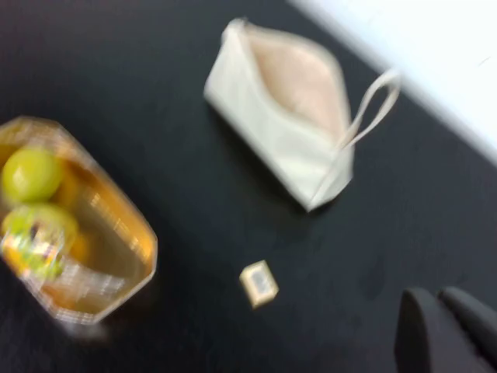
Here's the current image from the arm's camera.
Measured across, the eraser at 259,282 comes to 3.1 cm.
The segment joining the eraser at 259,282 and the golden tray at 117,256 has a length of 13.5 cm.
